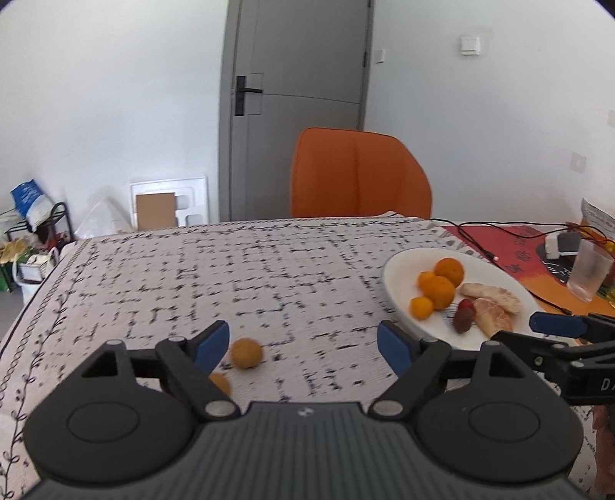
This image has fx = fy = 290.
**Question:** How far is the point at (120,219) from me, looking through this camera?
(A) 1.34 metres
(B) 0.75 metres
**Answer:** (A)

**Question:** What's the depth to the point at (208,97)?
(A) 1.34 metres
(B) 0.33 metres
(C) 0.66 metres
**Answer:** (A)

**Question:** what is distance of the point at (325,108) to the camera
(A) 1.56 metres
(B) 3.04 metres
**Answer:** (A)

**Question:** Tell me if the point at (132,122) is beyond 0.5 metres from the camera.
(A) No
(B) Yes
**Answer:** (B)

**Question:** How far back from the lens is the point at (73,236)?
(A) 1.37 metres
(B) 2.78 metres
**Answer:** (A)

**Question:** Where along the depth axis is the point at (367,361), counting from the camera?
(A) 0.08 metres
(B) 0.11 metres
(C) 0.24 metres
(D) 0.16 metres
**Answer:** (C)

